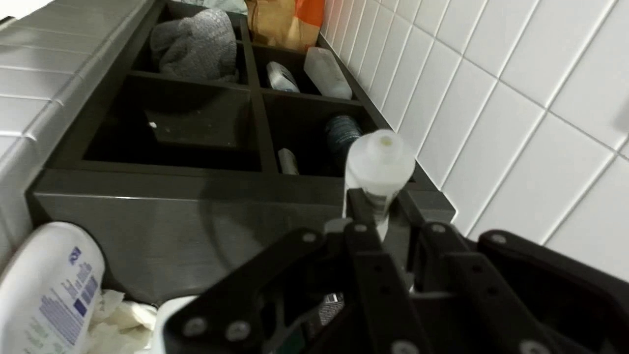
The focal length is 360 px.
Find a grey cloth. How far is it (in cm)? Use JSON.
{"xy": [193, 41], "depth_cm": 73.6}
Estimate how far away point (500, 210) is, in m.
0.372
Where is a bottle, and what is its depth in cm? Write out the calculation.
Position in the image: (322, 69)
Opposite edges: (313, 82), (339, 68)
Apparent size = sqrt((339 - 313)**2 + (82 - 68)**2) = 30 px
Real size ~ 6.3 cm
Depth = focal length * real size / apparent size = 360 * 6.3 / 30 = 75.6 cm
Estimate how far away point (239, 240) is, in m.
0.392
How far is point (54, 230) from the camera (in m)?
0.322
